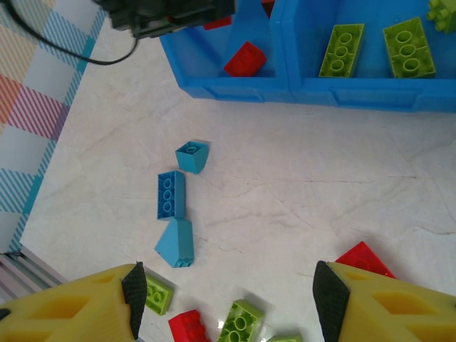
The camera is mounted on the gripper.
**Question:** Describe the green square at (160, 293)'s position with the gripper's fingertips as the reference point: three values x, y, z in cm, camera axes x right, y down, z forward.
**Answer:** (-8.2, 11.9, 25.9)

